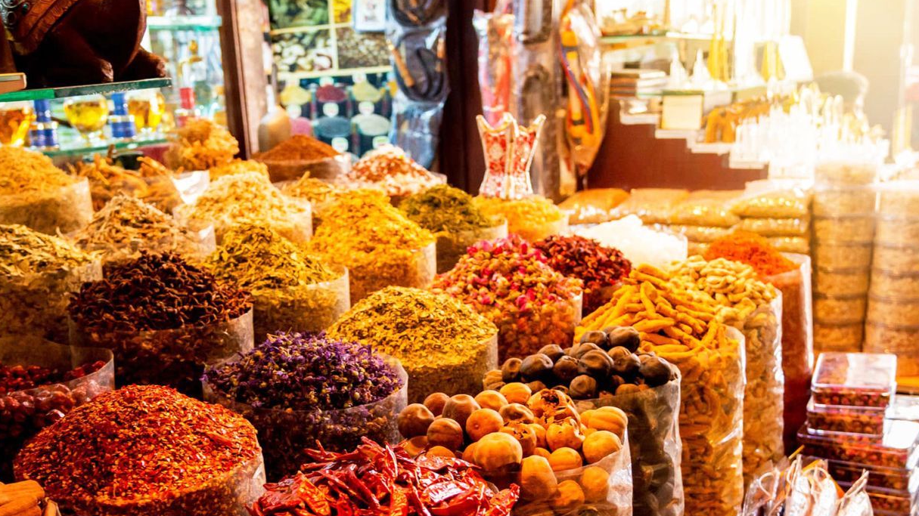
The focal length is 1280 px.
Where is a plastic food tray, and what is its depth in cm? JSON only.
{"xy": [855, 378], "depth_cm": 187.2}
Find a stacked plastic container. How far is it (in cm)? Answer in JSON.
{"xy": [875, 442], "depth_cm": 178.3}
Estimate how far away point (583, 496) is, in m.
0.99
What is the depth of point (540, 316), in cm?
138.2
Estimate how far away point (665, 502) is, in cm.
115.7
